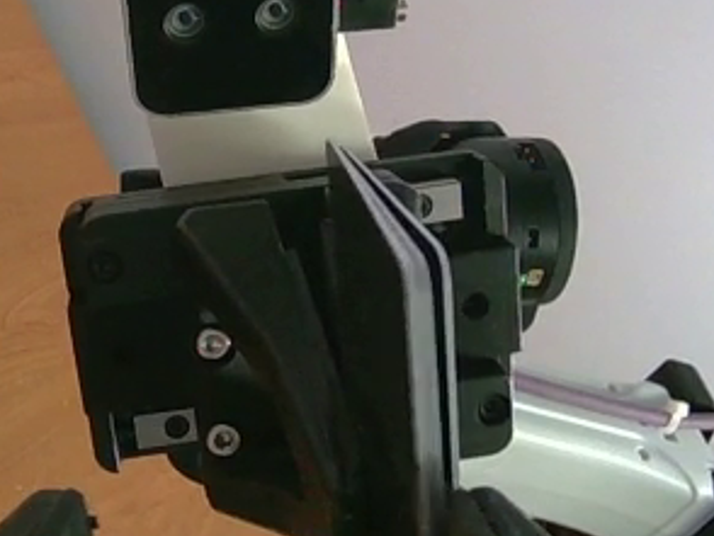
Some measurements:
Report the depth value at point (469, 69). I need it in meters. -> 0.900 meters
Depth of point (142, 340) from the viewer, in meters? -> 0.205 meters
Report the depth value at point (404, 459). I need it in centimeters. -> 12.1 centimeters
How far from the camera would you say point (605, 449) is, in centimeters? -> 39.6 centimeters
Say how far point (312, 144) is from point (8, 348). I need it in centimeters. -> 46.3 centimeters
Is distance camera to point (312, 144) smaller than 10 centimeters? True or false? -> False
